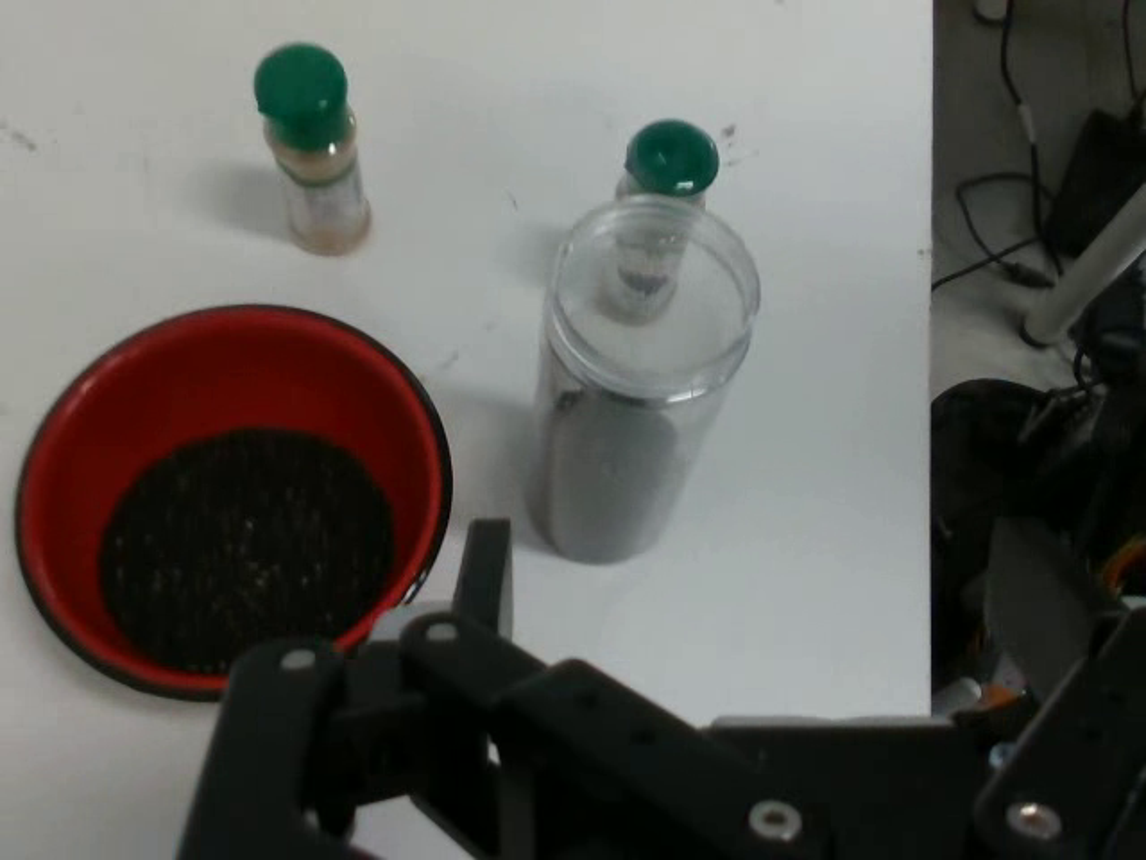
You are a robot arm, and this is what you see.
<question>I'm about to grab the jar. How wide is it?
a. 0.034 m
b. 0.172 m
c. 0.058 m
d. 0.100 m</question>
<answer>c</answer>
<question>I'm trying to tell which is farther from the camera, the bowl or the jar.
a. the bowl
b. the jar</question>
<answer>a</answer>
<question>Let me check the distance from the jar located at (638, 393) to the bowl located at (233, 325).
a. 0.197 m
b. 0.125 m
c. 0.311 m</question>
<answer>a</answer>
